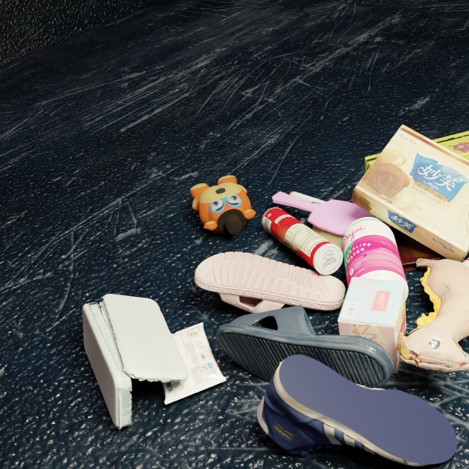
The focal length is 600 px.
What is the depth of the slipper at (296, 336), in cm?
80.2
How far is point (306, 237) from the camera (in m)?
1.015
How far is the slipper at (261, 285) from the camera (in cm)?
95.5
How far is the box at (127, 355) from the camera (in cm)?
86.0
